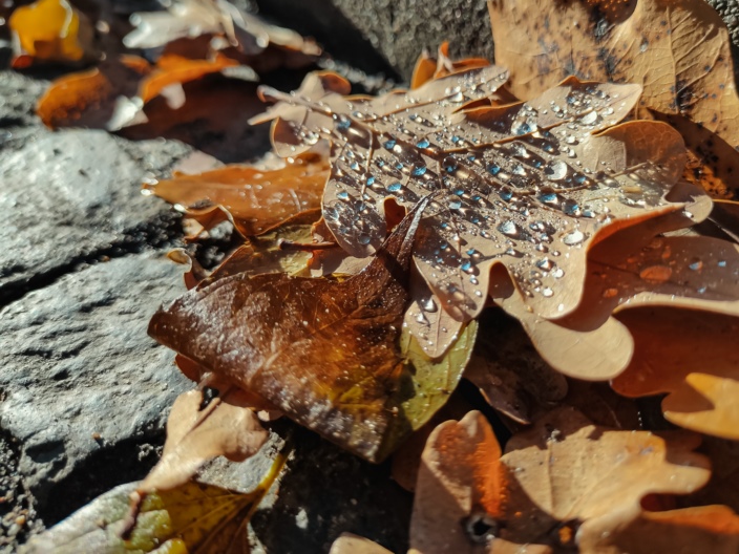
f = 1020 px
Operator: distance camera the curled dry leaf @ (487, 177)
Use a full sentence.
Robot: From the lens, the curled dry leaf @ (487, 177) is about 0.218 meters away.
